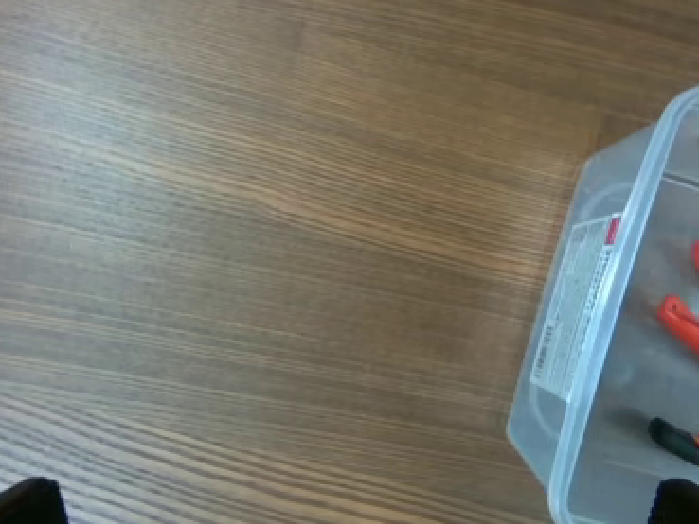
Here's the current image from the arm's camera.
Give the 3D distance separating point [35, 311] and point [601, 415]. (Unit: centimetres) Number only.
Answer: 30.4
Measure point [313, 403] to point [125, 426], straight line. (Unit: centimetres) Number only.
Answer: 9.8
Does the gap between the lens and point [601, 415] exceed 80cm? (Y/N)
Answer: N
Let me know the depth of point [313, 403]. (Unit: centimetres) Number only.
Answer: 32.2
Distance of point [35, 311] from the lens in centimetres? Number only.
Answer: 31.6
Can you tell how far point [91, 284] is from the camera in centimetres? Number only.
Answer: 31.7
